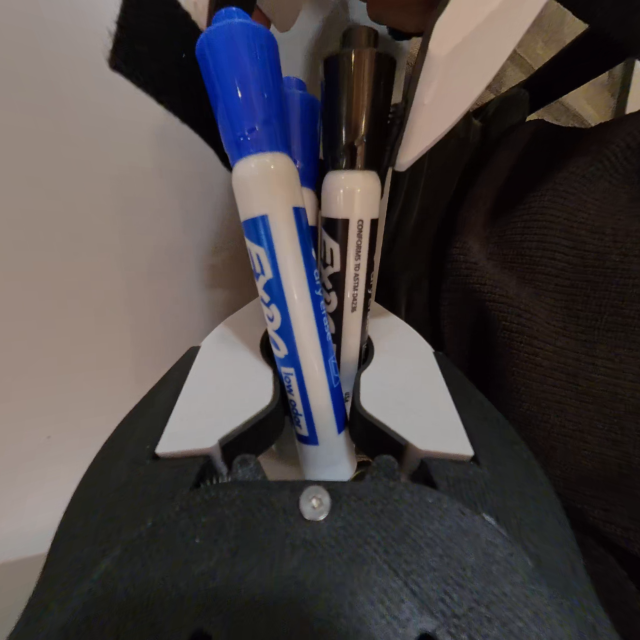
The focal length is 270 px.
Operator: Guess how far point <562, 261> is from the lens.
Robot: about 20.7 cm
Operator: Guess how far point <475, 141> is from the lens.
Robot: about 27.7 cm
Operator: Guess how far point <355, 215> is from the lens.
Robot: about 7.3 cm
